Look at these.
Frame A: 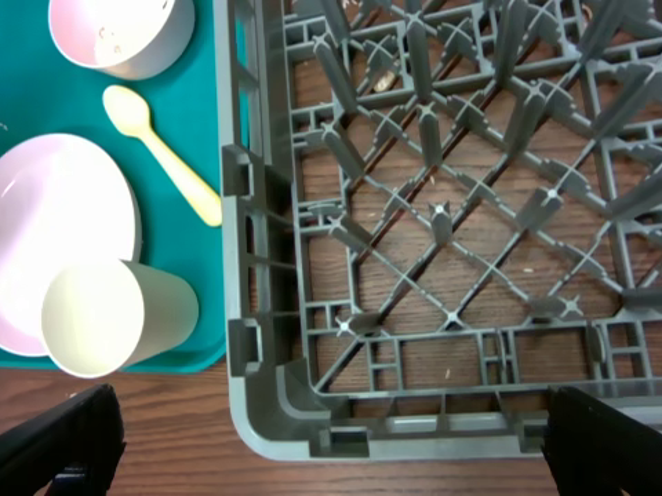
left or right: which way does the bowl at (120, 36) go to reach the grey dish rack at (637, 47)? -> Right.
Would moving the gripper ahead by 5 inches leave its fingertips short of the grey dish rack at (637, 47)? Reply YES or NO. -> YES.
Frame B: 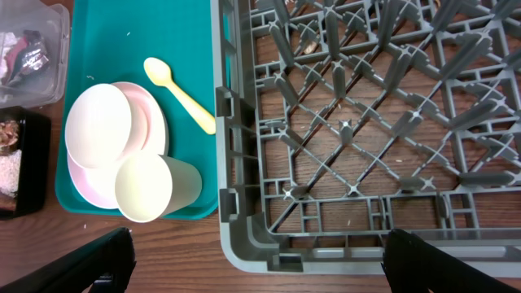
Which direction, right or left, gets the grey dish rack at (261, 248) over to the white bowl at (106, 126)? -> Left.
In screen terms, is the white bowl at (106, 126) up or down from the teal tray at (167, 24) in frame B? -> Down.
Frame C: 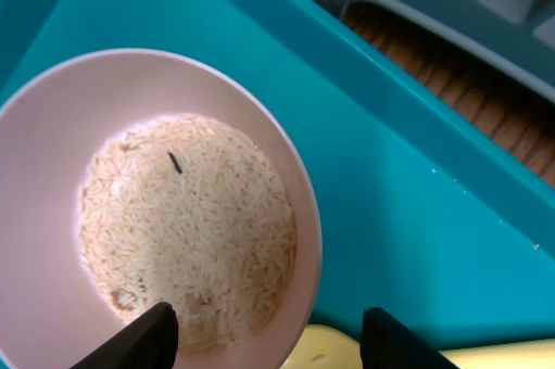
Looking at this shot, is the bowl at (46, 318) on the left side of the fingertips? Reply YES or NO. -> YES.
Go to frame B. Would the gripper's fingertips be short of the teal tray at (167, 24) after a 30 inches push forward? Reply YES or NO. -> NO.
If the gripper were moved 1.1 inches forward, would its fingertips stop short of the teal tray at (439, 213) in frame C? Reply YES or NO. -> YES.
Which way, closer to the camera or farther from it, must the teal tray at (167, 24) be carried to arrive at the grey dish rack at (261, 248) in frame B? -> Closer.
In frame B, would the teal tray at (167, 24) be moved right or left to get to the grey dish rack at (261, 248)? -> Right.
